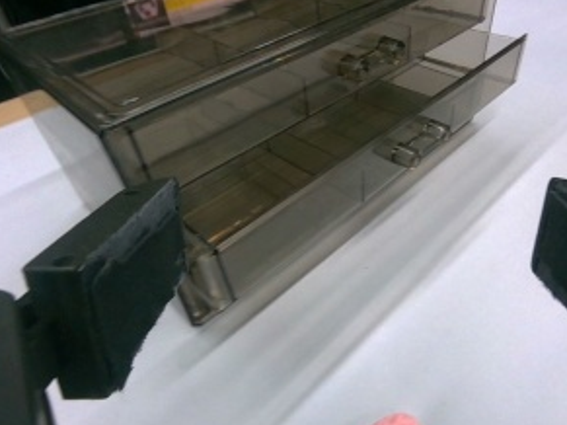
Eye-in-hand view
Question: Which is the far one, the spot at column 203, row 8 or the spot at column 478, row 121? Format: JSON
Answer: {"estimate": "spot at column 478, row 121"}

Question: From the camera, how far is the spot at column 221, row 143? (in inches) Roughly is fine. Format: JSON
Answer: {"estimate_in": 6}

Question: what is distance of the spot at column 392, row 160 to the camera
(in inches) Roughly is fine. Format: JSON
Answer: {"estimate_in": 7}

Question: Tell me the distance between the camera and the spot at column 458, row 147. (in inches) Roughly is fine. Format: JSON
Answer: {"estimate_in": 11}

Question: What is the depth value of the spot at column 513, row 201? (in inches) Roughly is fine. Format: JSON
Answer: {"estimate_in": 9}

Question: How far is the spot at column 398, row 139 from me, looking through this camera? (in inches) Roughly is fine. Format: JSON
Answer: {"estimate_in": 7}

